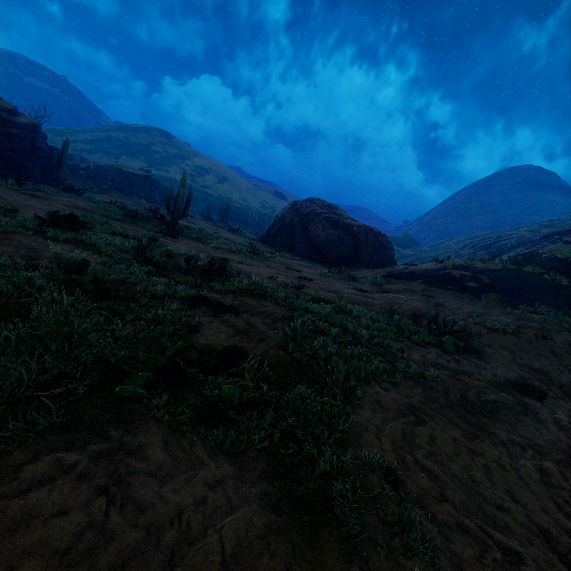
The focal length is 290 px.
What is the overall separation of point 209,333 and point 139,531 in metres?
2.57

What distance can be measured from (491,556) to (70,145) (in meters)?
77.7

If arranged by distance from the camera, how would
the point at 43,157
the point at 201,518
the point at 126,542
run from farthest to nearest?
the point at 43,157 → the point at 201,518 → the point at 126,542

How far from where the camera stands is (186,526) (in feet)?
4.91

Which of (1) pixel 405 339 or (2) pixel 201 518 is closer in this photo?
(2) pixel 201 518

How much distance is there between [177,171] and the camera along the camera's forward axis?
6406 cm

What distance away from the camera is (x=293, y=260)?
16.1 metres

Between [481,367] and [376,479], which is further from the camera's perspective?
[481,367]

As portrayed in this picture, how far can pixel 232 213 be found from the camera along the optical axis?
59.6 metres

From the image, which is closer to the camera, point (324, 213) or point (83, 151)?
point (324, 213)

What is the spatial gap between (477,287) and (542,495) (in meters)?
12.7

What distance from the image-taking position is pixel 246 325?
4641 mm

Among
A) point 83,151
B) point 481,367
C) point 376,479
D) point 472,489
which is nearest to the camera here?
point 376,479

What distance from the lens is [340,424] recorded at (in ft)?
8.89

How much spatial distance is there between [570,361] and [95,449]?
10.4 metres

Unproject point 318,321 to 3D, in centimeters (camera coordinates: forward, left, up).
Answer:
(539, -61, -68)

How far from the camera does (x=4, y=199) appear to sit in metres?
9.44

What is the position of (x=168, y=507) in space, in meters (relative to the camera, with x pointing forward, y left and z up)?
(1.56, 0.64, -1.21)

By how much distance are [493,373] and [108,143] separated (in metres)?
80.6

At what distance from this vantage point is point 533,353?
754 cm

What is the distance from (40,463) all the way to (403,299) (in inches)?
407

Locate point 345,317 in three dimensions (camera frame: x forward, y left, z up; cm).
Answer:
(657, -139, -73)

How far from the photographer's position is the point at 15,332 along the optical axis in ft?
8.35
